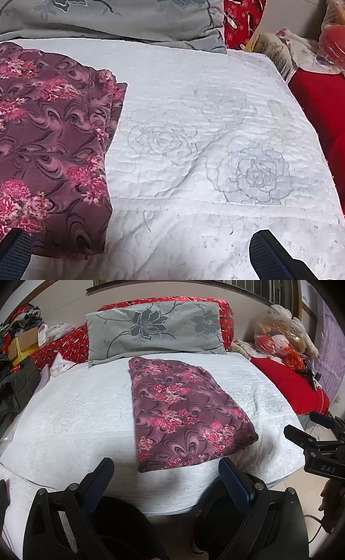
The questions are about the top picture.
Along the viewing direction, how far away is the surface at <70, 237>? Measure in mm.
About 183 mm.
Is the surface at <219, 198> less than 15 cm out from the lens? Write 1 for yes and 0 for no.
0
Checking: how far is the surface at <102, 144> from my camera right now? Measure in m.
About 0.248 m.
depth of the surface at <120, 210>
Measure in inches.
About 9.1 in.
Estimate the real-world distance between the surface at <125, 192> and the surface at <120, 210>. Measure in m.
About 0.022 m.
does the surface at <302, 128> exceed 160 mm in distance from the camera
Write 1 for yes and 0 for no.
1
